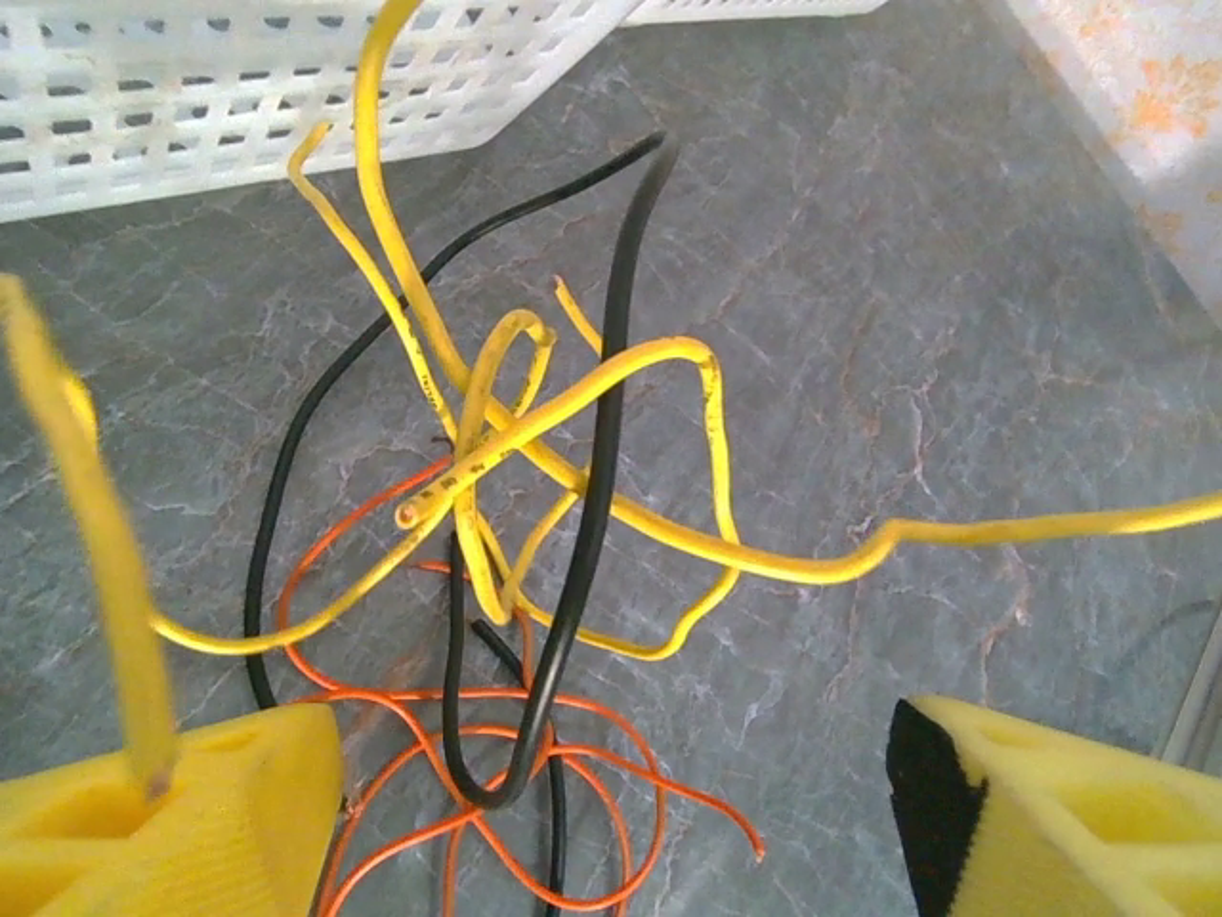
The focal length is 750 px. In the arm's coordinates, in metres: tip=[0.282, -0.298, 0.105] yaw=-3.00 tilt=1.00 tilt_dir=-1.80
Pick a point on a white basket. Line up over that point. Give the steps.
White basket: at (134, 100)
Spot straight below the gripper: (415, 774)
Error right in the image ≈ -0.079 m
Error up in the image ≈ 0.107 m
Image right, in the arm's axes = (cos(yaw), sin(yaw)) = (cos(-3.00), sin(-3.00)) = (-0.990, -0.141)
Image up, in the arm's axes = (-sin(yaw), cos(yaw)) = (0.141, -0.990)
Move = error right × image right + error up × image up = -0.079 × (-0.990, -0.141) + 0.107 × (0.141, -0.990) = (0.093, -0.095) m
New position = tip + move = (0.282, -0.298) + (0.093, -0.095) = (0.375, -0.393) m
Distance to move = √(0.093² + (-0.095)²) = 0.133 m
Lined up before moving (within 0.02 m)? 0.133 ≥ 0.02, so no
